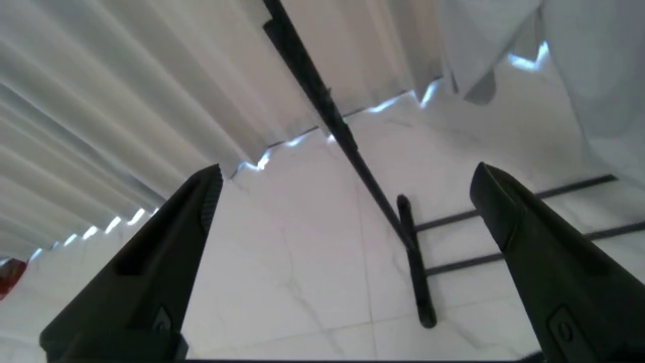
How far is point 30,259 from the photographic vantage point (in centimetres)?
200.8

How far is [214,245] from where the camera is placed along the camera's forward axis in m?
1.35

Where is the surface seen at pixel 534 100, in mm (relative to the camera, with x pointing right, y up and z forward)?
(710, 274, 1064)

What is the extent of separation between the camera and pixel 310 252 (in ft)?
3.63

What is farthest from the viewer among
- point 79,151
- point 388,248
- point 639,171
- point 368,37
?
point 79,151

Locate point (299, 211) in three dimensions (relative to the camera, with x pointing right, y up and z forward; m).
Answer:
(-0.074, -0.106, 1.246)

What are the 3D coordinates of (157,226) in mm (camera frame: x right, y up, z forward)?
(-76, -20, 153)

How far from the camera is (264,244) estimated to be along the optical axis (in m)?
1.22

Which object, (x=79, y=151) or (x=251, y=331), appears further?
(x=79, y=151)

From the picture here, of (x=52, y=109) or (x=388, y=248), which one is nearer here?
(x=388, y=248)

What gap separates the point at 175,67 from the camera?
1.19 meters

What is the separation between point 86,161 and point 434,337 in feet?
5.14

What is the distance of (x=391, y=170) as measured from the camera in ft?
3.81

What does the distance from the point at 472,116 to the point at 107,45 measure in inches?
50.75

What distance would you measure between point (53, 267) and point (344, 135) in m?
2.06

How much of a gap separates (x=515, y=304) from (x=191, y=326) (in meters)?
1.03

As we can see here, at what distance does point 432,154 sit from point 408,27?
0.45 metres

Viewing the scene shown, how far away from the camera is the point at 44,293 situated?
5.590 feet

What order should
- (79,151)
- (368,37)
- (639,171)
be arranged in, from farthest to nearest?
(79,151), (368,37), (639,171)

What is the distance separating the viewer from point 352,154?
0.62 m

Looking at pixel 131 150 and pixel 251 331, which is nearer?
pixel 251 331

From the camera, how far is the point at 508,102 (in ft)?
3.63

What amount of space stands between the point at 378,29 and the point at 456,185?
60.6 centimetres
